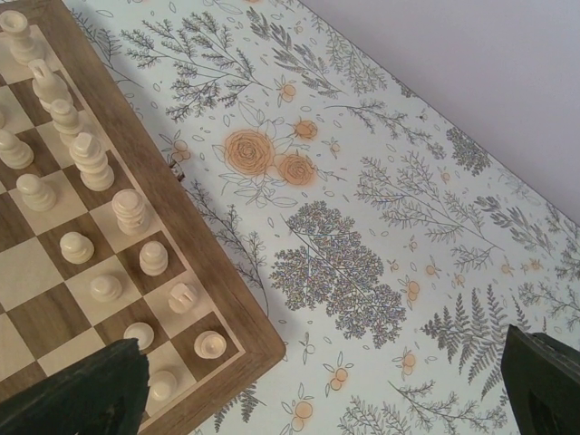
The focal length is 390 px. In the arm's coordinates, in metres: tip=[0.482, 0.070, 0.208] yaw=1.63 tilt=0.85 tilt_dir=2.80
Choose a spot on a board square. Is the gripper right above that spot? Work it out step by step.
Board square: pixel (50, 321)
Spot straight below the gripper: (227, 352)
Error right in the image ≈ -0.098 m
Error up in the image ≈ 0.016 m
Image right, in the arm's axes = (cos(yaw), sin(yaw)) = (cos(1.63), sin(1.63)) = (-0.059, 0.998)
Image up, in the arm's axes = (-sin(yaw), cos(yaw)) = (-0.998, -0.059)
Move = error right × image right + error up × image up = -0.098 × (-0.059, 0.998) + 0.016 × (-0.998, -0.059) = (-0.010, -0.099) m
Target = tip + move = (0.482, 0.070) + (-0.010, -0.099) = (0.472, -0.029) m
Distance to move = √((-0.010)² + (-0.099)²) = 0.100 m
Lined up (within 0.02 m)? 0.100 ≥ 0.02, so no
